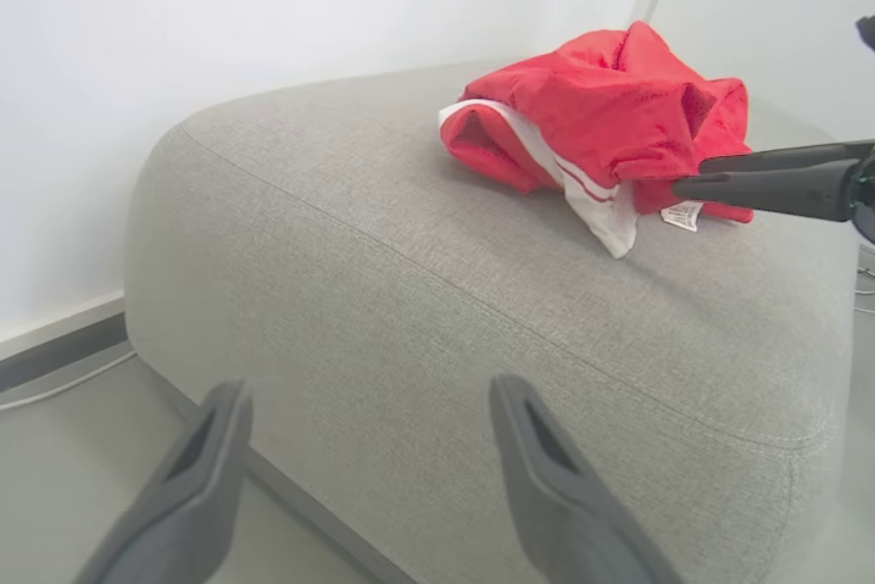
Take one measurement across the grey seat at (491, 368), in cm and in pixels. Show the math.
Real size: about 51.6 cm
Edge pixels: (128, 217), (825, 508)
Size in pixels = sqrt((825 - 128)^2 + (508 - 217)^2) = 755 px
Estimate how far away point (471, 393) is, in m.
0.35
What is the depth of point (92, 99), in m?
0.54
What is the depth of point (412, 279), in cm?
36.9
